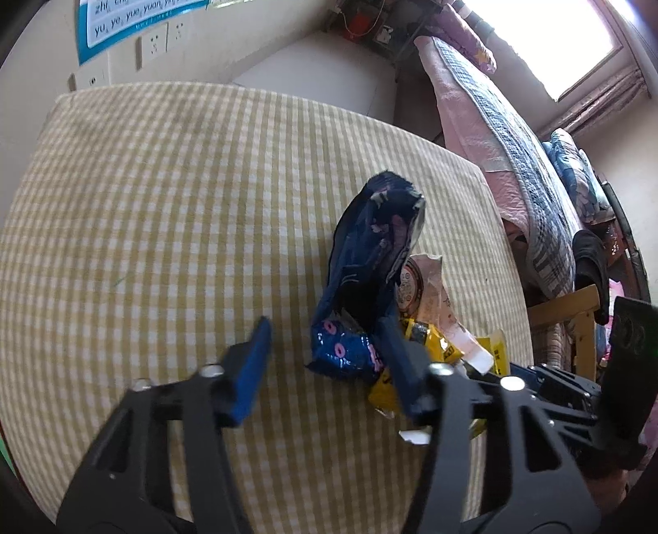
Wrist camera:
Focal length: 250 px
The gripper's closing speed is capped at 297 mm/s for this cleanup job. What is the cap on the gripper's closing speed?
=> The gripper's closing speed is capped at 297 mm/s.
What's the camera's distance to the dark blue wrapper seen at (370, 267)? Give it in mm. Leave out the unit.
=> 123
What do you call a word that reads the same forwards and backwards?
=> A word that reads the same forwards and backwards is called a palindrome.
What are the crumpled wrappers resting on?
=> The wrappers are resting on a table surface with a checked pattern.
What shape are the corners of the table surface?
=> The corners of the table surface are rounded.
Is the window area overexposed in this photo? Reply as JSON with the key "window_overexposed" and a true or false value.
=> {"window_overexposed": true}
So how far away from us is point (465, 107) in this picture? Give it in mm. Leave out the unit.
=> 500
